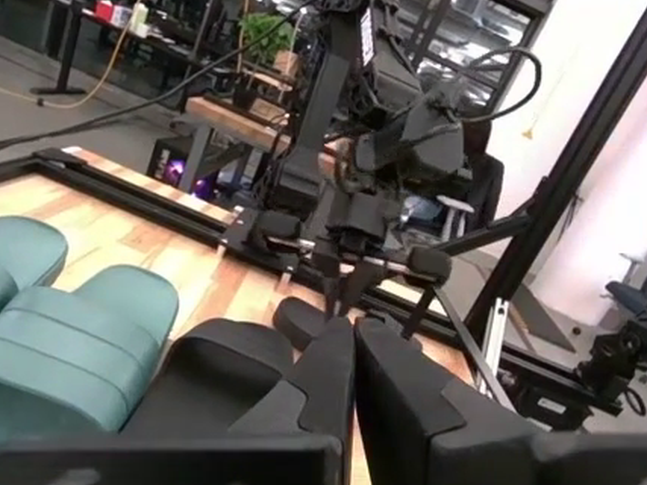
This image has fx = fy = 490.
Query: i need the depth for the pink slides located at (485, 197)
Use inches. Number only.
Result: No pink slides in view.
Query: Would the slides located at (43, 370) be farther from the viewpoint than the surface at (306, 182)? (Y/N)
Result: N.
